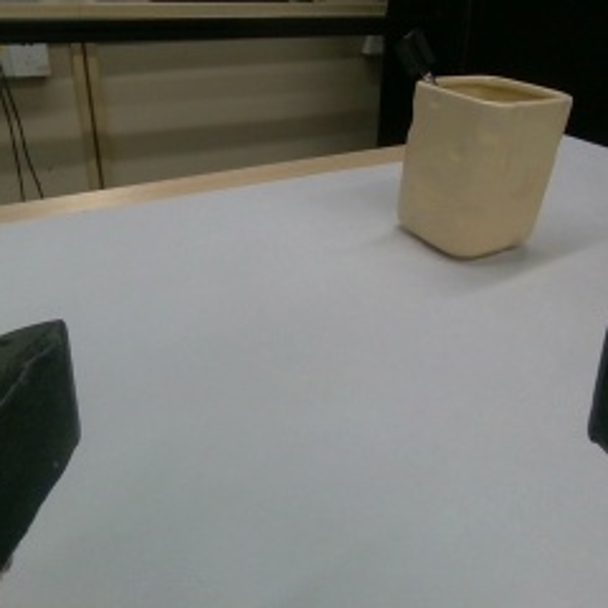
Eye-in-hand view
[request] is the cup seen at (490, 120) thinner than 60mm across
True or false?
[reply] False
